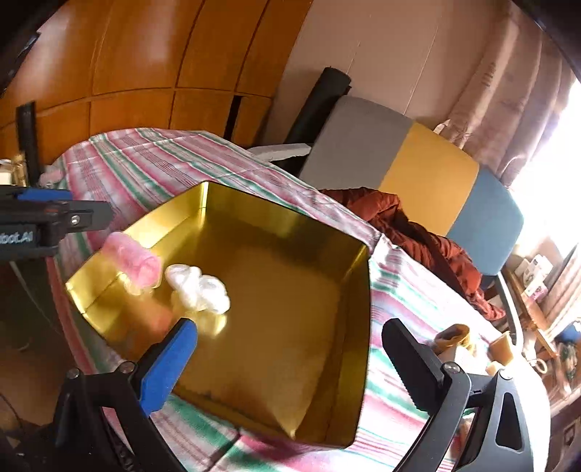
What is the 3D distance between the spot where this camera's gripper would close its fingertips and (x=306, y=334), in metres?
0.124

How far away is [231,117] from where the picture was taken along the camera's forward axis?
3.461ft

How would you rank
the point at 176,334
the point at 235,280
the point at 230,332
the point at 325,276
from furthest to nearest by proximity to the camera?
the point at 325,276
the point at 235,280
the point at 230,332
the point at 176,334

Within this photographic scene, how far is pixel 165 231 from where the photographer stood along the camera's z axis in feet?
0.915

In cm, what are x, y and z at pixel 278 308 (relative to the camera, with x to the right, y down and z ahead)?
(-1.3, 6.4, 25.6)

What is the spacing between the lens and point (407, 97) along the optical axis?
0.871 metres

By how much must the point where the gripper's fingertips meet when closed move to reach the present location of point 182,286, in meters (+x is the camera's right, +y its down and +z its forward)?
(-0.097, -0.007, 0.055)

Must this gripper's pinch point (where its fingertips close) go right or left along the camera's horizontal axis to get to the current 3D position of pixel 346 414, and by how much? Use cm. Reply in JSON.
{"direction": "right", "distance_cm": 4.7}

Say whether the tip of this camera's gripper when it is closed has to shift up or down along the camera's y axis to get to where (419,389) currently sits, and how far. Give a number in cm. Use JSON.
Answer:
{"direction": "down", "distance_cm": 1.7}

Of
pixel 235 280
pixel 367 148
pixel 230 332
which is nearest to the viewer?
pixel 230 332

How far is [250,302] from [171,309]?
0.089m

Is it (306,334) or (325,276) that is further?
(325,276)

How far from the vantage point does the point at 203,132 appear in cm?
69.4

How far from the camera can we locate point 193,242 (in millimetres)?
290

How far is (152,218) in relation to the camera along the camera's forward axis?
238 millimetres

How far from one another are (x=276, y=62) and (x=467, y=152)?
1.217 meters

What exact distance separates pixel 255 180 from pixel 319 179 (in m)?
0.623

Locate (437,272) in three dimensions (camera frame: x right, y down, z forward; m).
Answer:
(0.402, 0.051, 0.508)

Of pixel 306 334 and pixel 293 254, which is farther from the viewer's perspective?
pixel 293 254

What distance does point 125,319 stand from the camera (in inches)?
6.96

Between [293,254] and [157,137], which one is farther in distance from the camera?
[157,137]

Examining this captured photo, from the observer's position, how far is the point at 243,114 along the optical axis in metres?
1.104

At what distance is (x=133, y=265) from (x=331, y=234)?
264 millimetres

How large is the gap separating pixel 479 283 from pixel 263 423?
2.307ft

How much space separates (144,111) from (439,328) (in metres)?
1.142

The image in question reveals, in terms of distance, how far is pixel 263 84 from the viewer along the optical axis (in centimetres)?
106.1

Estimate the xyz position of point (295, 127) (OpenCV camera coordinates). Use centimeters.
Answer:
(3.6, -68.9, 108.2)
